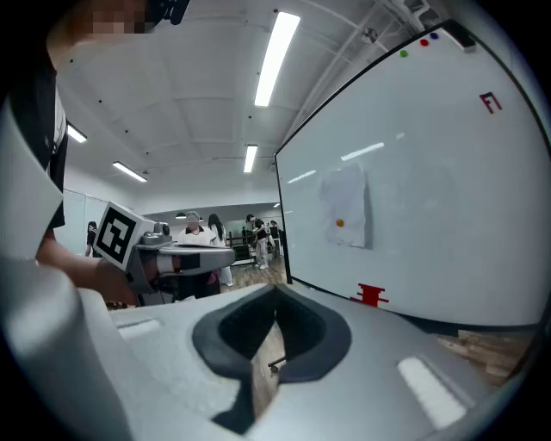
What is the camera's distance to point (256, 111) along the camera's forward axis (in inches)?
96.30

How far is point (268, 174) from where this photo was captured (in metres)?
4.698

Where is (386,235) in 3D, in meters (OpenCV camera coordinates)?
(0.355, 0.051, 0.341)

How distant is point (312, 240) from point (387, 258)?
0.372m

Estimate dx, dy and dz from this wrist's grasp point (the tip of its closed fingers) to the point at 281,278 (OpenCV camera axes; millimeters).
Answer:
(126, 1371, 2870)

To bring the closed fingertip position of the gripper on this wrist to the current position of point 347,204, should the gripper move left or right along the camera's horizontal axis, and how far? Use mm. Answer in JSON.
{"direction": "right", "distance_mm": 282}

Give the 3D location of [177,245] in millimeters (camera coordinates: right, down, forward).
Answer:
(-158, 41, 178)

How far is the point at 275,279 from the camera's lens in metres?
2.939

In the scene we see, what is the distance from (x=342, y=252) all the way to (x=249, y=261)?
4179 mm

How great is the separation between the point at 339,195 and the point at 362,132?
0.855ft

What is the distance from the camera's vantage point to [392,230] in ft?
1.072

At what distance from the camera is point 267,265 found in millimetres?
3964

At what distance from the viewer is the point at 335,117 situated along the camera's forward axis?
1.500ft

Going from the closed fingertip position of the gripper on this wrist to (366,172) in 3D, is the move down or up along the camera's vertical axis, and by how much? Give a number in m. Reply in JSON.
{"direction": "up", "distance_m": 0.218}

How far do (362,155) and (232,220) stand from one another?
210.85 inches

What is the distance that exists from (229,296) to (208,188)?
4.951m

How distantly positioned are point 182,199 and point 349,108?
523.1 centimetres

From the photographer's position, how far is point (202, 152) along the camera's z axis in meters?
3.561

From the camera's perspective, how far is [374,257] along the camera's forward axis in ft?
1.252

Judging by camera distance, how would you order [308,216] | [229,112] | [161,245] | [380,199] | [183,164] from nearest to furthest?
[161,245] → [380,199] → [308,216] → [229,112] → [183,164]

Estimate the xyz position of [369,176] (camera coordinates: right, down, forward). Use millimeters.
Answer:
(322, -150, 380)

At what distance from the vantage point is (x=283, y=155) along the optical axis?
2.755 feet

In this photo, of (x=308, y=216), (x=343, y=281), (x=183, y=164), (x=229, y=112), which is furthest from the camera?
(x=183, y=164)

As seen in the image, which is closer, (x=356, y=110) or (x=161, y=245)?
(x=161, y=245)

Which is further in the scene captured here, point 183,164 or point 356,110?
point 183,164

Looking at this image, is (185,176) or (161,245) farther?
(185,176)

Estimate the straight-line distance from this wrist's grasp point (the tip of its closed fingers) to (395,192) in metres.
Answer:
0.445
